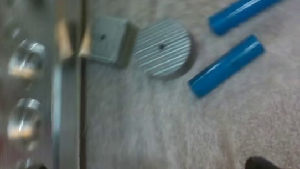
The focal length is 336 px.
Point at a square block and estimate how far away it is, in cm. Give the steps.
Position in the image: (108, 41)
Opposite edges: (102, 62), (115, 17)
Span in pixels = √((115 − 102)² + (62 − 17)²) = 47 px
Actual span ≈ 4.1 cm
Depth = focal length × actual span ÷ span in pixels = 336 × 4.1 ÷ 47 = 29.3 cm
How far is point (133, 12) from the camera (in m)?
0.32
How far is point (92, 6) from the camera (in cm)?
33.3
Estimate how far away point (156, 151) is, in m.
0.29
